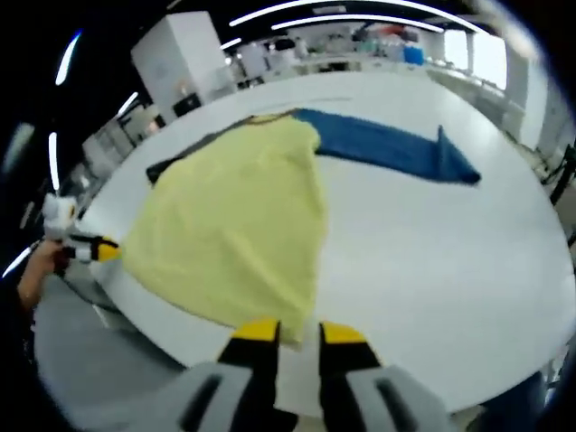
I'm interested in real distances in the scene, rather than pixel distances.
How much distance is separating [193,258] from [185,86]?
3045mm

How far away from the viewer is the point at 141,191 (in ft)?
1.32

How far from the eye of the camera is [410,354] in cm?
8.1

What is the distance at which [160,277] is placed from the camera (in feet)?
0.61

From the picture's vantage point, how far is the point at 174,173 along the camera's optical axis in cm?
34.8

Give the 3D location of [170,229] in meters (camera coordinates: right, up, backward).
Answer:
(-0.169, -0.015, -0.237)

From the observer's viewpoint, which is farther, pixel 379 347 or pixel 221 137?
pixel 221 137

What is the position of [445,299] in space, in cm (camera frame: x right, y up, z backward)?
(11.6, -5.9, -9.5)

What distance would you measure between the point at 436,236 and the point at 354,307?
9.6cm

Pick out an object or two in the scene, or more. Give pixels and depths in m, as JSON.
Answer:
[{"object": "blue sleeve", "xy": [383, 148], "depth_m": 0.223}]

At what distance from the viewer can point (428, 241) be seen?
128 mm

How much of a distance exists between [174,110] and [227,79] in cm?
88.9

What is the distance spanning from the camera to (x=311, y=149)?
249mm

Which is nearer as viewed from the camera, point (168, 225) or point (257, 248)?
point (257, 248)

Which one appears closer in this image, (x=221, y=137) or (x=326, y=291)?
(x=326, y=291)

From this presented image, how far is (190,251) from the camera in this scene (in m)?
0.20

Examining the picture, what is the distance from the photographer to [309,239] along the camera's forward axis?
16.2 cm

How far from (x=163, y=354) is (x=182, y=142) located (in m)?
0.62
